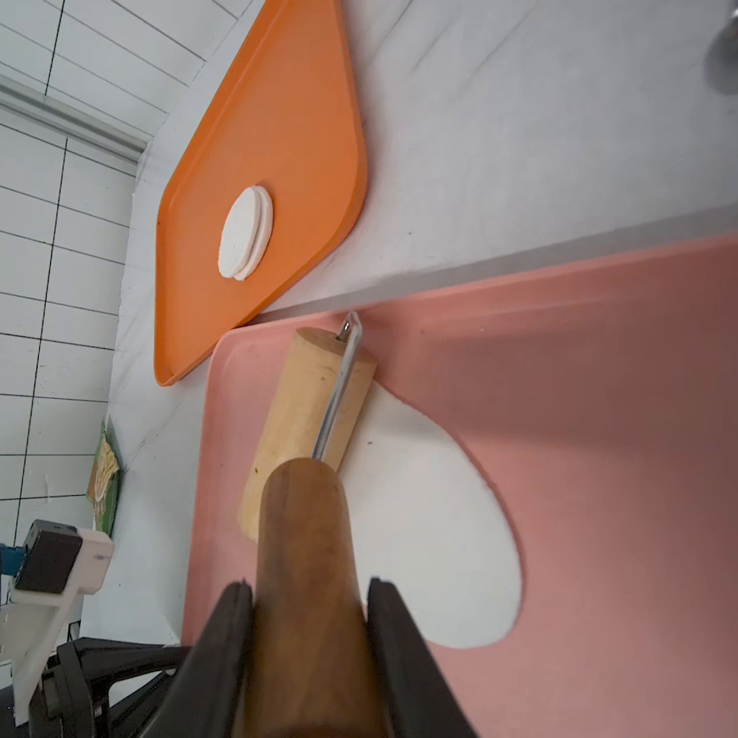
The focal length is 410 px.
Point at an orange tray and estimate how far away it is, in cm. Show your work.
Position in the image: (278, 134)
Endpoints: (164, 385), (347, 41)
Size in pixels = sqrt((347 - 164)^2 + (385 - 41)^2) = 390 px
Actual size ≈ 29.9 cm
Distance from the camera = focal length * actual size / size in pixels = 410 * 29.9 / 390 = 31.4 cm
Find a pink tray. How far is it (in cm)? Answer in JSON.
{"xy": [676, 398], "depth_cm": 10.7}
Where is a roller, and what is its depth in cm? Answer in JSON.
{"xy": [311, 680], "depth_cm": 6.1}
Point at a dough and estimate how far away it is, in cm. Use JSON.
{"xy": [430, 529], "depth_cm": 15.9}
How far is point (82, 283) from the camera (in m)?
0.649
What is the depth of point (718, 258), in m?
0.103
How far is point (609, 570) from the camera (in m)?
0.114
